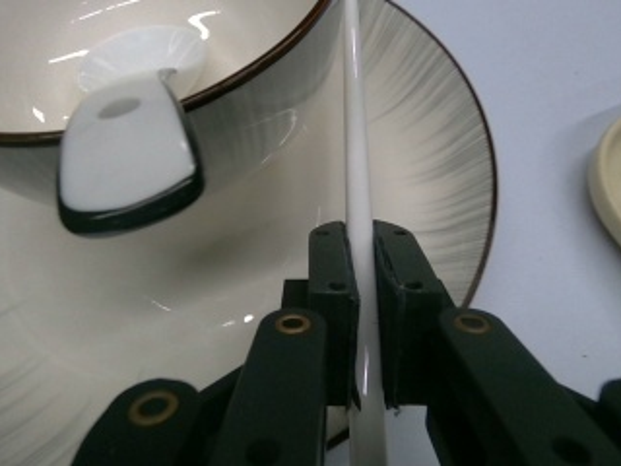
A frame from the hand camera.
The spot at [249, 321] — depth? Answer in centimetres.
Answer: 12.6 centimetres
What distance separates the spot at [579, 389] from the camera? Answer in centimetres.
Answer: 12.0 centimetres
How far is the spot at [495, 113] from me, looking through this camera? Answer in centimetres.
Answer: 16.5 centimetres
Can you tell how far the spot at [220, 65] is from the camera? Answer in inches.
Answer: 5.7 inches
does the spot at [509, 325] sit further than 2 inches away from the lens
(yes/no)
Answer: yes
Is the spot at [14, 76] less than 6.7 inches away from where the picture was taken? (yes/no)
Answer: yes
